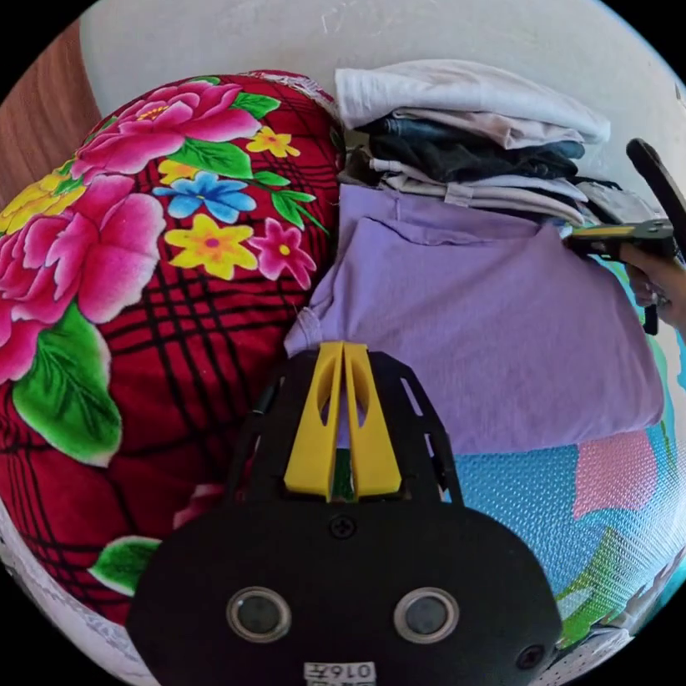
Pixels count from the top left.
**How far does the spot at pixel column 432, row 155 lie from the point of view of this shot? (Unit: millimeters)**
Approx. 246 millimeters.

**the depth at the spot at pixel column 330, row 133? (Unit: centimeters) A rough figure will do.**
Approx. 33 centimeters.

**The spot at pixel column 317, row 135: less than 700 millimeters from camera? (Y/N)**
Y.

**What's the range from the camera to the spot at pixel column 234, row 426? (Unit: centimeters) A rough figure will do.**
Approx. 14 centimeters.

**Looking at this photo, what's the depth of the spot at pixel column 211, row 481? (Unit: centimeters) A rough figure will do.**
Approx. 11 centimeters.

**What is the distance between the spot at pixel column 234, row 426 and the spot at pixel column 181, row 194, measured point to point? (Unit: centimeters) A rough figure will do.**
Approx. 22 centimeters.

